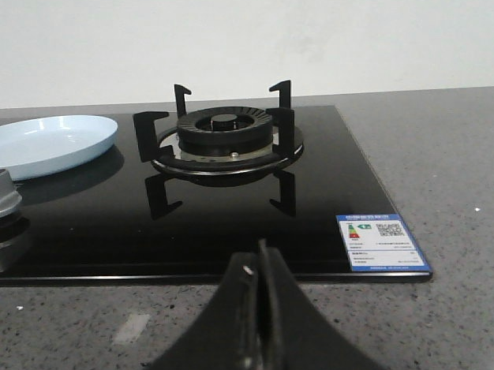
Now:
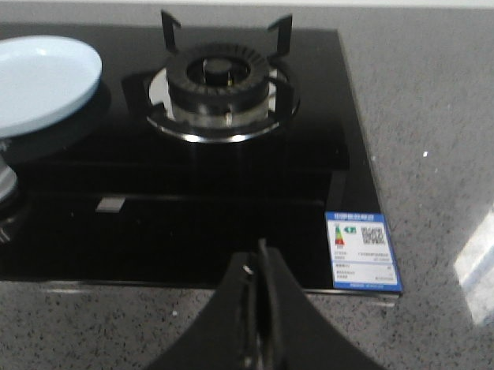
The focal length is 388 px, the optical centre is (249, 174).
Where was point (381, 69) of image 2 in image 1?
[380, 126]
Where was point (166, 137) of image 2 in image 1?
[173, 175]
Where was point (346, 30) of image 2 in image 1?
[343, 106]
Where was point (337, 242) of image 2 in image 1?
[351, 236]
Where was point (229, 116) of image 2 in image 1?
[235, 155]
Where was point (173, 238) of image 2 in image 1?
[174, 243]
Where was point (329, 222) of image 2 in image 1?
[341, 221]
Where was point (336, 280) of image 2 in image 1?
[354, 265]
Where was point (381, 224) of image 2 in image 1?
[397, 221]
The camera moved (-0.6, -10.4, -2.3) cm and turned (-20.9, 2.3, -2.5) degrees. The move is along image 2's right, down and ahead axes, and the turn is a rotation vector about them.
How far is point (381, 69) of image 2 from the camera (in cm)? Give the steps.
In image 1: (380, 126)
Lens distortion: small
With the camera's turn undone = (380, 126) rotated by (20.9, -2.3, 2.5) degrees = (383, -24)
Disparity in y = -24 − 69 = -93 px
Pixels from centre = -24 − 174 = -198 px
Depth = (focal length × move down − pixels from centre × move ahead) ÷ disparity = (388 × (-10.4) − (-198) × (-2.3)) ÷ (-93) = (-4035.2 − 455.4) ÷ (-93) = -4490.6 ÷ (-93) = 48.3 cm
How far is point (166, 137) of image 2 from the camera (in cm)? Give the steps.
In image 1: (173, 175)
Lens distortion: small
With the camera's turn undone = (173, 175) rotated by (20.9, -2.3, 2.5) degrees = (154, 22)
Disparity in y = 22 − 137 = -115 px
Pixels from centre = 22 − 174 = -152 px
Depth = (focal length × move down − pixels from centre × move ahead) ÷ disparity = (388 × (-10.4) − (-152) × (-2.3)) ÷ (-115) = (-4035.2 − 349.6) ÷ (-115) = -4384.8 ÷ (-115) = 38.1 cm
